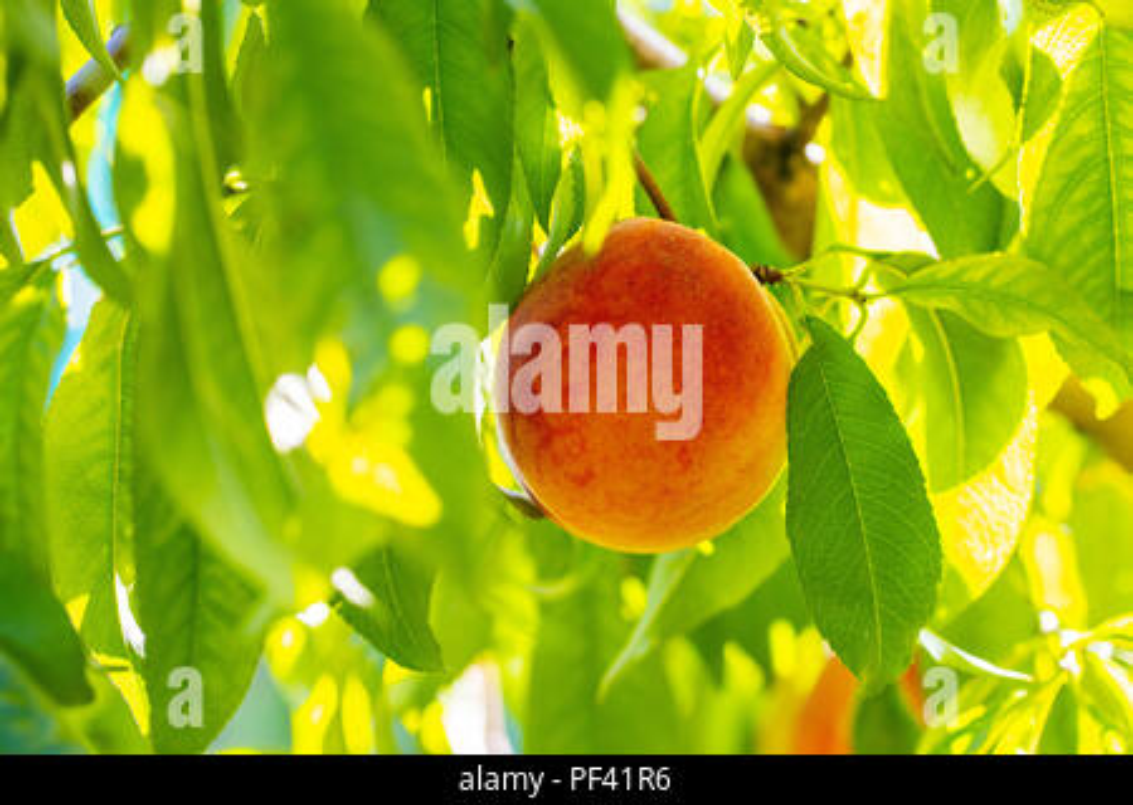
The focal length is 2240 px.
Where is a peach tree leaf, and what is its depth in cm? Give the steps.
Pixel: (857, 511)
Opposite edges: (824, 323), (887, 680)
Apparent size = √((887 - 824)² + (680 - 323)²) = 363 px
Real size ≈ 8.2 cm
Distance from the camera = focal length × real size / apparent size = 2240 × 8.2 / 363 = 50.6 cm
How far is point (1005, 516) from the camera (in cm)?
58.8
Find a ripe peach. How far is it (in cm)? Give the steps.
Pixel: (640, 441)
Opposite edges: (628, 549), (670, 225)
Apparent size = √((670 - 628)² + (549 - 225)²) = 327 px
Real size ≈ 7.6 cm
Distance from the camera = focal length × real size / apparent size = 2240 × 7.6 / 327 = 52.1 cm
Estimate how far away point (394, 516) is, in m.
0.33
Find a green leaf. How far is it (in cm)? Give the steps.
Pixel: (210, 373)
Opposite edges: (169, 96), (265, 589)
Apparent size = √((265 - 169)² + (589 - 96)²) = 502 px
Real size ≈ 7.8 cm
Distance from the camera = focal length × real size / apparent size = 2240 × 7.8 / 502 = 34.8 cm
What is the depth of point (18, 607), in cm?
41.1
